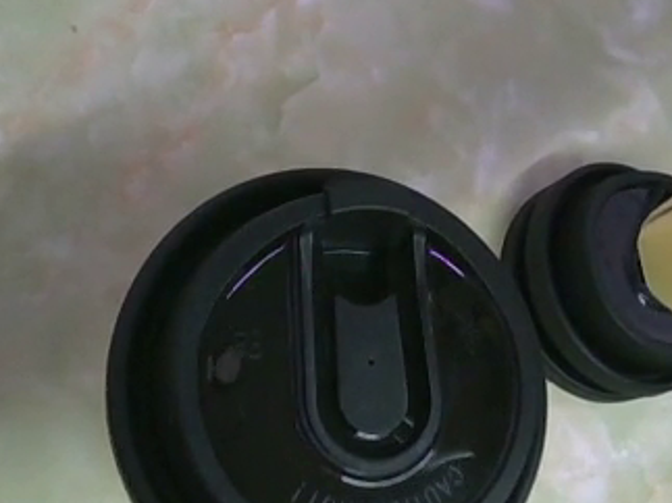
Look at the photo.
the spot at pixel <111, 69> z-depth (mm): 280
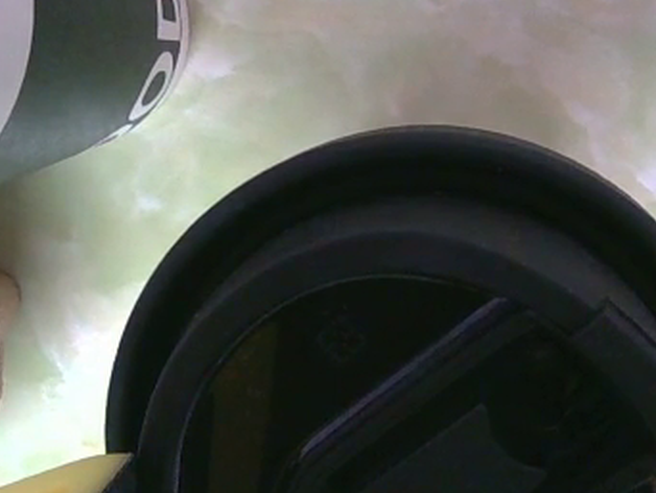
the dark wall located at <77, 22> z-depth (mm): 136
